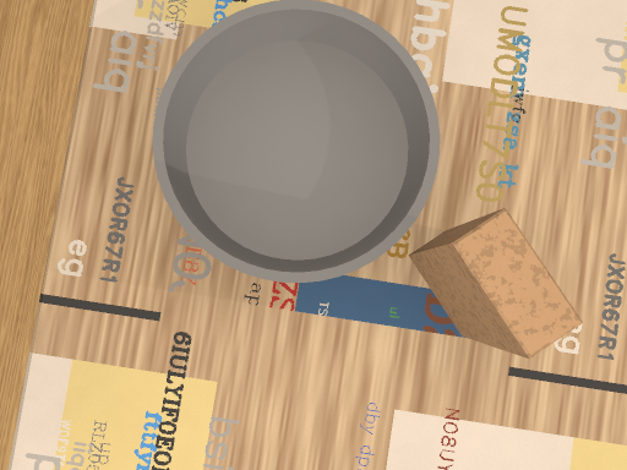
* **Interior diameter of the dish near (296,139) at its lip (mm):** 103 mm
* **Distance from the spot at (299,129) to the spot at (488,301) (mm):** 120 mm
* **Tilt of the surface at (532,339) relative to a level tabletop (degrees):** 0 degrees
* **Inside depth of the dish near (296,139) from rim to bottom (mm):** 20 mm
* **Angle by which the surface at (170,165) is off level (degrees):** 76 degrees
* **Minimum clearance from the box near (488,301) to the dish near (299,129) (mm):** 8 mm
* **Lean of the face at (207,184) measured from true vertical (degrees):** 90 degrees
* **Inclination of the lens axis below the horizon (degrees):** 86 degrees
